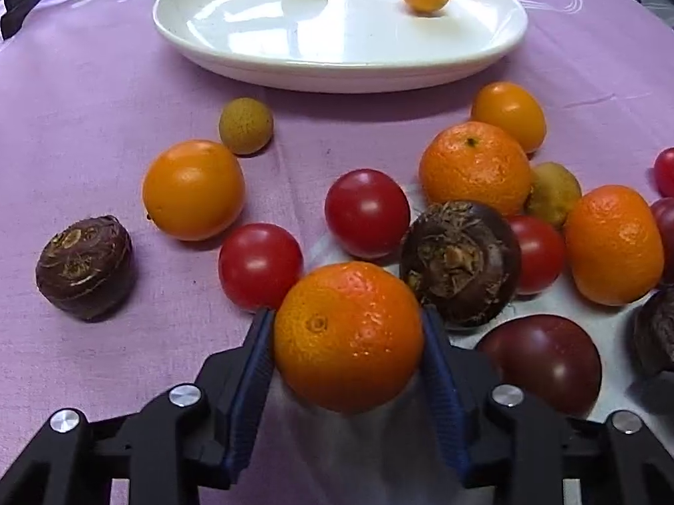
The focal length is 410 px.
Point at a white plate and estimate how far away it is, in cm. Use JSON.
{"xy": [244, 32], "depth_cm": 25.1}
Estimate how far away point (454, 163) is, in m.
0.145
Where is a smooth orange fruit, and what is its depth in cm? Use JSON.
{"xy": [193, 191], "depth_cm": 13.5}
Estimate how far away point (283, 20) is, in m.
0.264
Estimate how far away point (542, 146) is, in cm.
19.8
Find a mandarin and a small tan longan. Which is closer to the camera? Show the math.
Mandarin: at (349, 335), depth ≈ 9.9 cm
Small tan longan: at (245, 126), depth ≈ 17.2 cm
Depths: 9.9 < 17.2
Answer: mandarin
